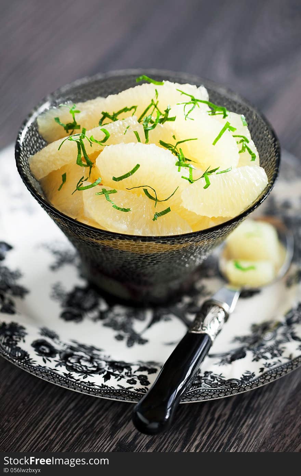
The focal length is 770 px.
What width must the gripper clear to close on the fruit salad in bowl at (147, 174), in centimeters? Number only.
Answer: 10.4
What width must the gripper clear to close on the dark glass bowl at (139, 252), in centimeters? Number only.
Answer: 11.3
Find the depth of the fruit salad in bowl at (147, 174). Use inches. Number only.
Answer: 13.2
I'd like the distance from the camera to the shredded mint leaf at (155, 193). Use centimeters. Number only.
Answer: 33.9
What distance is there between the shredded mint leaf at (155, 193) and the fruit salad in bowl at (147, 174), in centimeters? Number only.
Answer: 1.0
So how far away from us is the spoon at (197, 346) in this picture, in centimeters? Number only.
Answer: 34.8
